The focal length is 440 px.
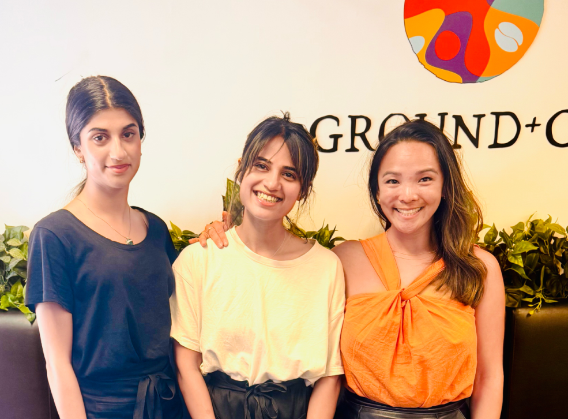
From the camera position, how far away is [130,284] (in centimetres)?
122

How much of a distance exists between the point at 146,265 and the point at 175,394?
16.4 inches

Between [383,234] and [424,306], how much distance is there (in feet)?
0.90

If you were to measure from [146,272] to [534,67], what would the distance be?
1.80 m

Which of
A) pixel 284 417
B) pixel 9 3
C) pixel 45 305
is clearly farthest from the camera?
pixel 9 3

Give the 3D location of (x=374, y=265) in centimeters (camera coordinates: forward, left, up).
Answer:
(146, -30, -18)

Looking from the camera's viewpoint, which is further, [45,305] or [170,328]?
[170,328]

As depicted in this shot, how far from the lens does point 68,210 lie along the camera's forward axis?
1203 millimetres

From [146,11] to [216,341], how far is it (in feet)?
4.31

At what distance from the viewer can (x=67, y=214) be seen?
3.88 feet

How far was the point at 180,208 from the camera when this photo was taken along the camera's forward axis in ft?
6.06

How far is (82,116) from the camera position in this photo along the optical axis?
1.20m

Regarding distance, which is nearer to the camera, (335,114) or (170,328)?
(170,328)

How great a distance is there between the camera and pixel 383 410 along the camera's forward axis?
4.45 ft

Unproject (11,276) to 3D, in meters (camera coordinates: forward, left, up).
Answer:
(1.62, 1.03, -0.25)

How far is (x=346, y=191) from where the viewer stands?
74.8 inches

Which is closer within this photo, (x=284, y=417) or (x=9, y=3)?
(x=284, y=417)

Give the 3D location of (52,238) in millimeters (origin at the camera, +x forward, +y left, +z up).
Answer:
(1126, 607, -75)

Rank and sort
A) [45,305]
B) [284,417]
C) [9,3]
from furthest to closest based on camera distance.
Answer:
[9,3]
[284,417]
[45,305]

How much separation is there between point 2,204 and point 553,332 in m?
2.27

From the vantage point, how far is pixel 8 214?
1.81m

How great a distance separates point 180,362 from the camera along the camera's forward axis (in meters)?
1.32

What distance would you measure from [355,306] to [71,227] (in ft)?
2.86
